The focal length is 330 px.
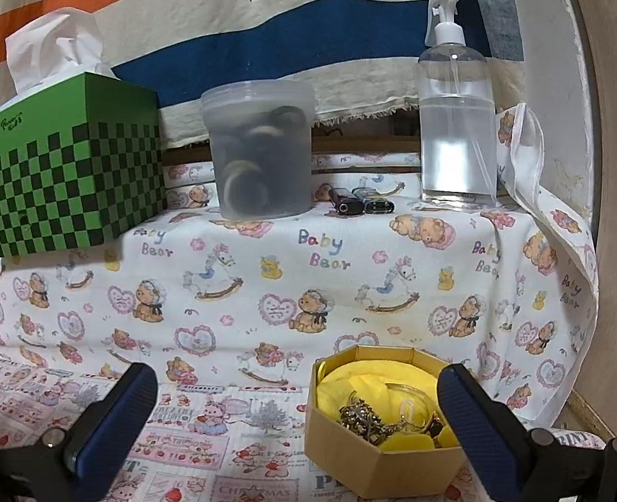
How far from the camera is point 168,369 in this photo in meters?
0.264

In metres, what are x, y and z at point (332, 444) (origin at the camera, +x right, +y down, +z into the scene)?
(0.014, 0.105, 0.159)

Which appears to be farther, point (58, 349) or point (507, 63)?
point (58, 349)

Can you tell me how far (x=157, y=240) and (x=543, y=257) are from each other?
307 millimetres

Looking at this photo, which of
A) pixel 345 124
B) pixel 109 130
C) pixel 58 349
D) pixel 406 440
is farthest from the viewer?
pixel 345 124

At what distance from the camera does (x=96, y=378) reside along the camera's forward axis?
0.261 meters

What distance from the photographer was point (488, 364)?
9.14 inches

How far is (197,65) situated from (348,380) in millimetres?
315

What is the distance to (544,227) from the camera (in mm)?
218

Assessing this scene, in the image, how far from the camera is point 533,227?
0.725ft

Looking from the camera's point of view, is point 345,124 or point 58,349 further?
point 345,124

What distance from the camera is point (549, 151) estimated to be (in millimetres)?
266

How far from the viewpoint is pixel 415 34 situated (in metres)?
0.259

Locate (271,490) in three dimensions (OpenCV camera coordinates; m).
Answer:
(-0.022, 0.143, 0.161)

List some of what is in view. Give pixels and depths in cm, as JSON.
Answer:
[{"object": "tan hexagonal box", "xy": [382, 468], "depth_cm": 13.8}]

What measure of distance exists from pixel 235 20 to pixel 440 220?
0.273 metres

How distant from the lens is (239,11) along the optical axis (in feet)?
0.882

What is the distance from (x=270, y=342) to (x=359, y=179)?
0.586 ft
